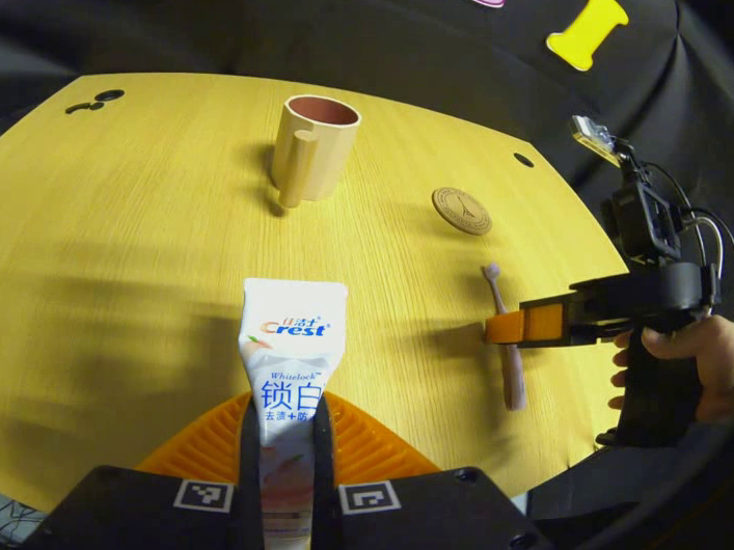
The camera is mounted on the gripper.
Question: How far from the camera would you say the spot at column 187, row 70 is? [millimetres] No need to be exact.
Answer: 432 millimeters.

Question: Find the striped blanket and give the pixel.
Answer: This photo doesn't show any striped blanket.

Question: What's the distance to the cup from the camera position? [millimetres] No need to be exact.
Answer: 252 millimeters.

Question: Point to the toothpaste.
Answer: column 289, row 368

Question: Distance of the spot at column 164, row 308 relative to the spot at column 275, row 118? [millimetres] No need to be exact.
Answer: 361 millimeters.

